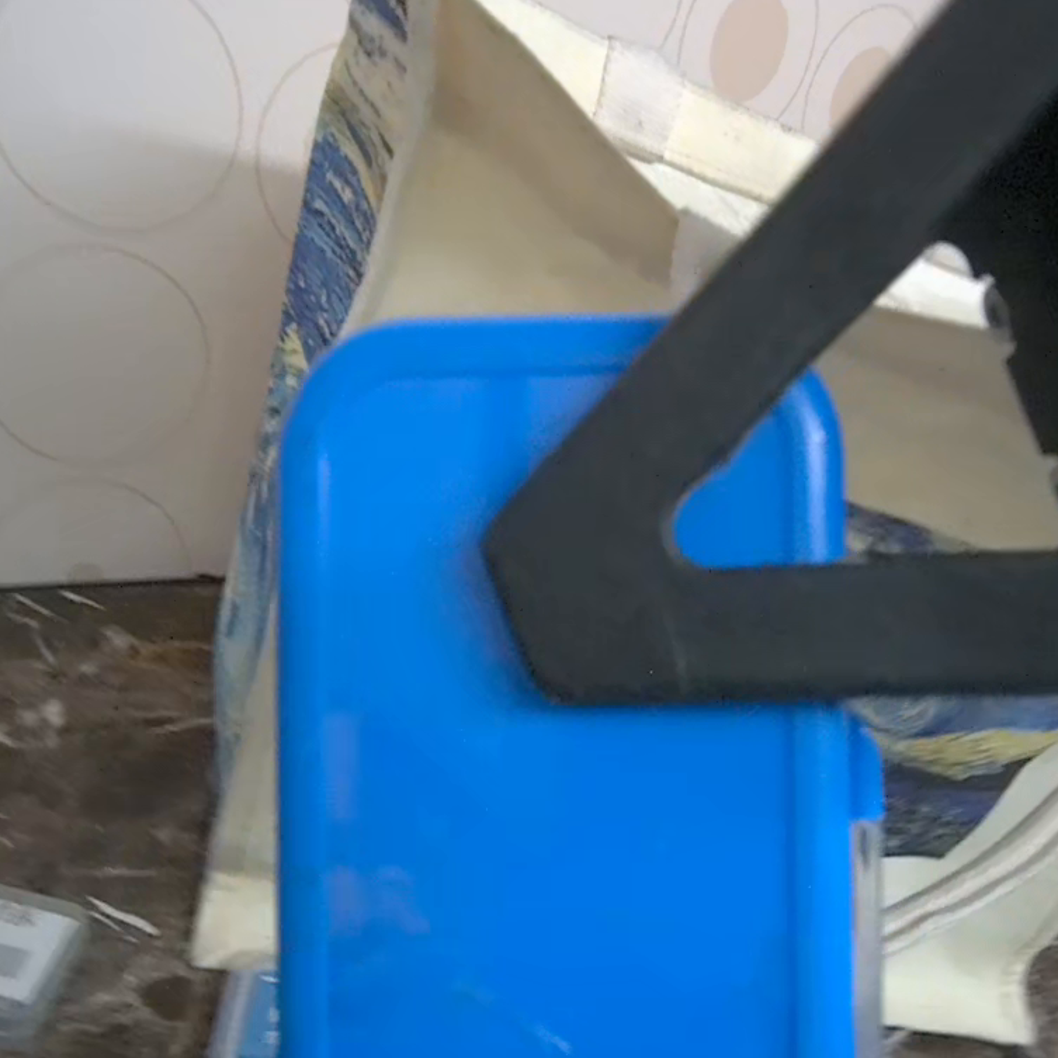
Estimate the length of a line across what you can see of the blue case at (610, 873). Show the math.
True span ≈ 4.8 cm
Edges: (280, 869), (852, 877)
Span in the image = √((852 − 280)² + (877 − 869)²) = 572 px
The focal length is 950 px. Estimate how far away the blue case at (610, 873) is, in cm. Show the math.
Depth = focal length × true span ÷ span in the image = 950 × 4.8 ÷ 572 = 8.0 cm
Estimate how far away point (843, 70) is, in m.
0.613
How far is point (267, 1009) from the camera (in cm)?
30.3
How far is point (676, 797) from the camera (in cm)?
7.9
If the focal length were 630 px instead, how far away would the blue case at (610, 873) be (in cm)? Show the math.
Depth = focal length × true span ÷ span in the image = 630 × 4.8 ÷ 572 = 5.3 cm
